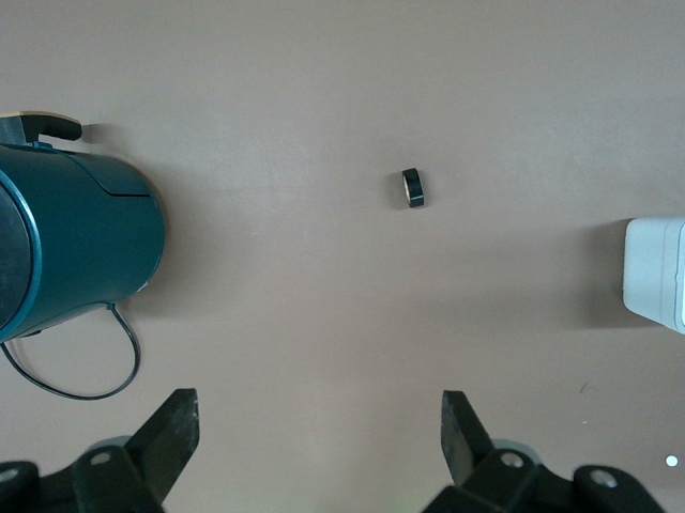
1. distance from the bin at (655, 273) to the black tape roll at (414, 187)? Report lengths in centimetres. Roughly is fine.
approximately 33 cm
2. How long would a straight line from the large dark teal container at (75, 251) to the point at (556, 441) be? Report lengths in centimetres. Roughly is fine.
approximately 73 cm
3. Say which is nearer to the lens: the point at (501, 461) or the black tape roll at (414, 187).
the point at (501, 461)
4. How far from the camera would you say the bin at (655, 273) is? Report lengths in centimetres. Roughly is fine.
approximately 54 cm
